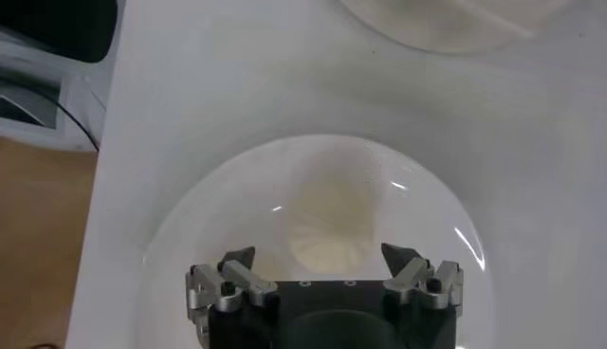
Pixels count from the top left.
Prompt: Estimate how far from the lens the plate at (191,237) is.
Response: Around 251 mm.

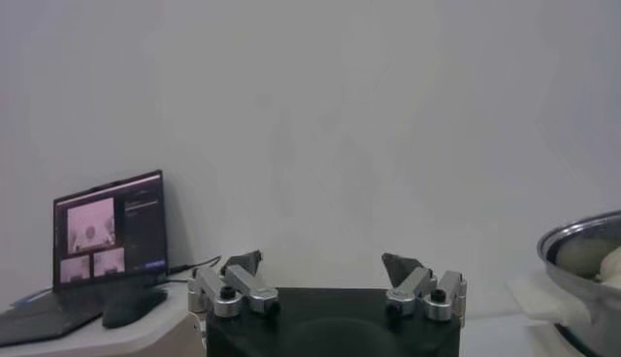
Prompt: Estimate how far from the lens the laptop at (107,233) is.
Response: Around 789 mm.

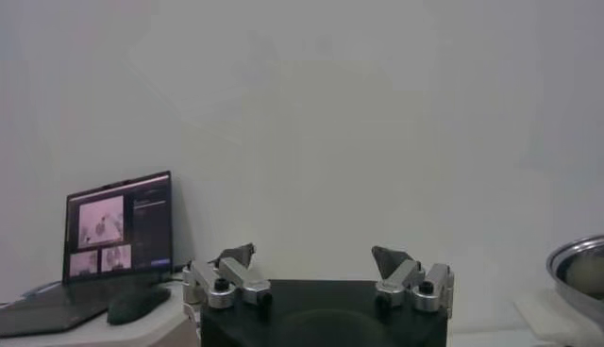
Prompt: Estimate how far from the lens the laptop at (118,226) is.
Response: Around 794 mm.

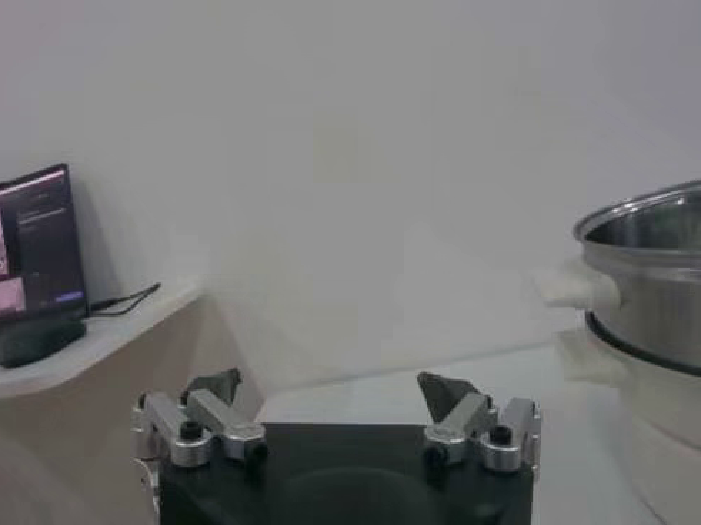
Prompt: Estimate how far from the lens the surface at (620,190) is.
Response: Around 660 mm.

